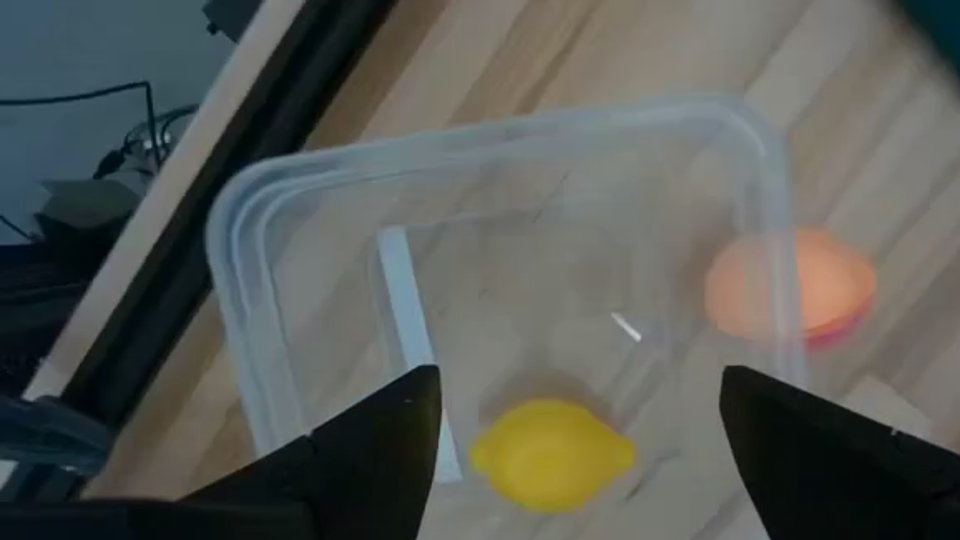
Query: How far is the tupperware near (299, 213) located from the peach near (836, 279) in cm? Number only.
Result: 20.6
Query: Could you tell me the width of the lemon in cm? Number only.
Result: 4.9
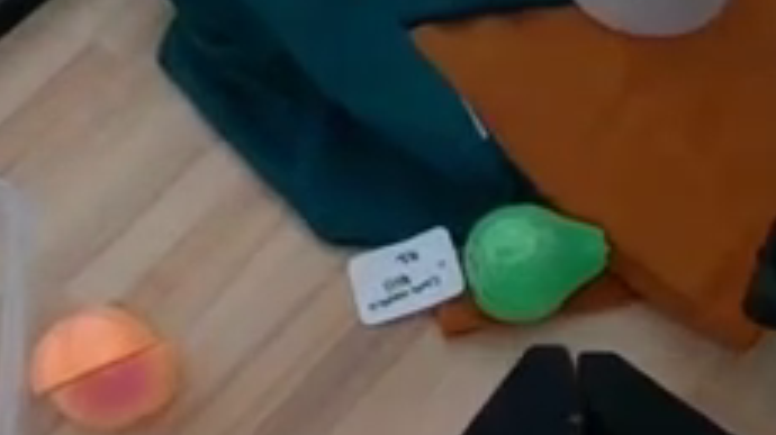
Query: How far is the pink-orange peach near (109, 369) located from the small white tag near (406, 278) in cm? Number only.
Result: 13.6
Query: Could you tell me the width of the pink-orange peach in cm? Number only.
Result: 5.5
